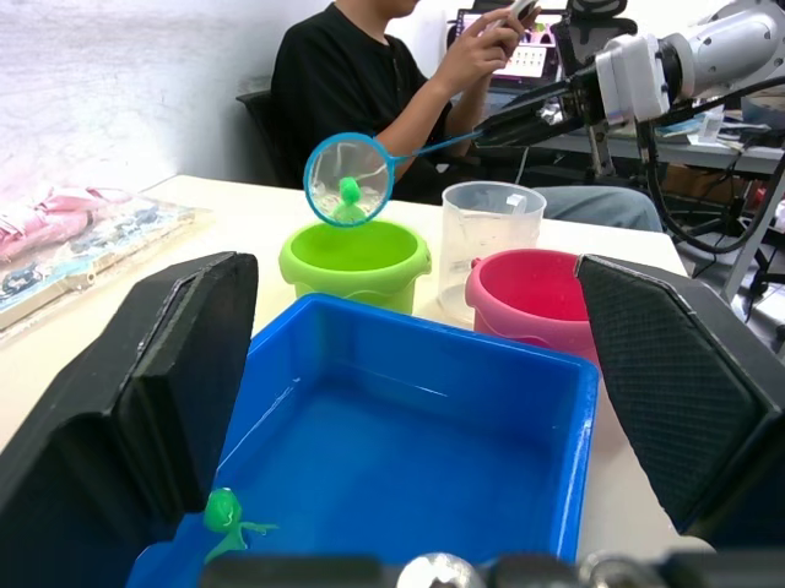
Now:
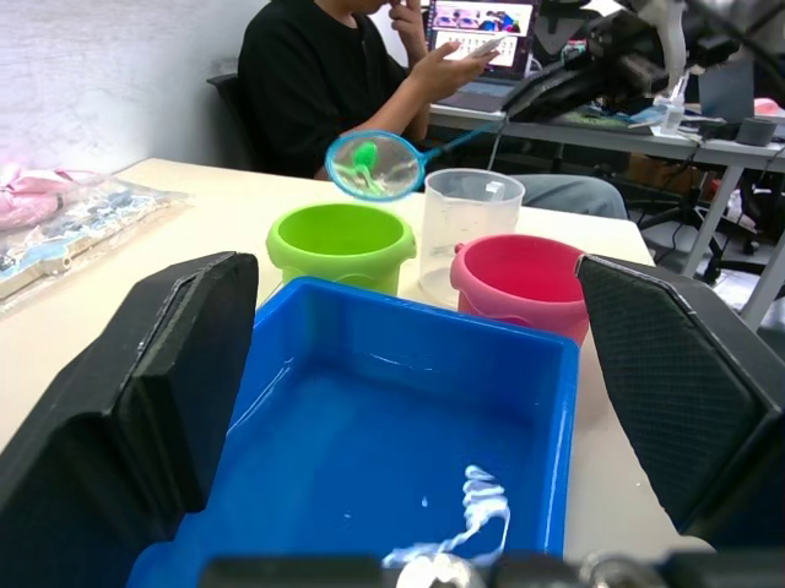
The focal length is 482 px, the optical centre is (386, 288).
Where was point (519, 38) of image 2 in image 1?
[548, 49]
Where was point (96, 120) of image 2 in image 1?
[127, 139]
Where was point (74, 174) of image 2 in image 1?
[104, 192]
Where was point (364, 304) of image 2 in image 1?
[374, 322]
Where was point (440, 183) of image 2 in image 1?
[459, 196]
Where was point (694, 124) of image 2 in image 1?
[735, 131]
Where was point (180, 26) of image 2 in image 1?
[210, 47]
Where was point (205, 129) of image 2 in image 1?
[233, 146]
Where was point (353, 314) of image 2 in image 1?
[363, 332]
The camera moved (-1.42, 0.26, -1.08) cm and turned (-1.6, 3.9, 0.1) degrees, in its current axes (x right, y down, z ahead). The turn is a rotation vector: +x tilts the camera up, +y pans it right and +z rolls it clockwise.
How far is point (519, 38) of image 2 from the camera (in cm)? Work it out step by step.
In image 1: (548, 49)
Lens distortion: small
Without the rotation = (548, 49) rotated by (1.6, -3.9, -0.1) degrees = (514, 37)
Shift in x = 514 − 519 = -5 px, too small to triangulate
Estimated depth ≈ 153.1 cm
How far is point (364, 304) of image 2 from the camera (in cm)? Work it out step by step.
In image 1: (374, 322)
Lens distortion: small
Without the rotation = (374, 322) rotated by (1.6, -3.9, -0.1) degrees = (341, 309)
Shift in x = 341 − 364 = -23 px
Pixels from centre = 341 − 386 = -45 px
Depth = (focal length × move right − pixels from centre × move ahead) / shift = (482 × (-1.42) − (-45) × (-1.08)) / (-23) = (-684.44 − 48.6) / (-23) = -733.04 / (-23) = 31.9 cm
